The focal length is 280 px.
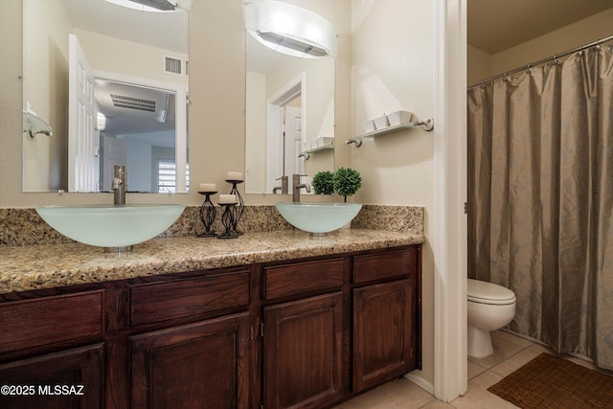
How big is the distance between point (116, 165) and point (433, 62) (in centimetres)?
157

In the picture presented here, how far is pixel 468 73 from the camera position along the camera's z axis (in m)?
2.67

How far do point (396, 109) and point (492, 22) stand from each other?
155cm

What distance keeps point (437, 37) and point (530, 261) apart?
5.61ft

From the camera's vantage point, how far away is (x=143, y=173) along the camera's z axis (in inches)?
52.0

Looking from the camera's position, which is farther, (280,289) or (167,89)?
(167,89)

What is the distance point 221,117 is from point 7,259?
100cm

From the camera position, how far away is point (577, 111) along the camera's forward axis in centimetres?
178

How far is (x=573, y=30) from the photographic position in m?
2.29

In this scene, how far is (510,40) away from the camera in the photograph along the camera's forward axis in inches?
100

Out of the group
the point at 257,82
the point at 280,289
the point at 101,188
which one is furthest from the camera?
the point at 257,82

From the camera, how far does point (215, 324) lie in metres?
0.90

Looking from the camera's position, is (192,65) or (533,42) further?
(533,42)

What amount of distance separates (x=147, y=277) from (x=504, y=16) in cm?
299

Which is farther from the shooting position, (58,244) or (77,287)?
(58,244)

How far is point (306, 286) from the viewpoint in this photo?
108 cm

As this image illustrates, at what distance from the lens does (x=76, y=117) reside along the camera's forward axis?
119 cm

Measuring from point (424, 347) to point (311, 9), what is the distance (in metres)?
2.07

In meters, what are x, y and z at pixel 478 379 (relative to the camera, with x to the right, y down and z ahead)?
(0.95, 0.97, 1.55)

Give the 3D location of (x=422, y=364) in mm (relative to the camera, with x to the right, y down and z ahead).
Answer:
(596, 820, 1435)

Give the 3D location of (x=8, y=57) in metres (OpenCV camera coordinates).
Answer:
(-1.16, -0.57, 1.09)

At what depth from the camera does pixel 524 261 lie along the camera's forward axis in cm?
206

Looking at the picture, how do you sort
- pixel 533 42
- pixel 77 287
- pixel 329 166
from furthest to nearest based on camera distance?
pixel 533 42 > pixel 329 166 > pixel 77 287
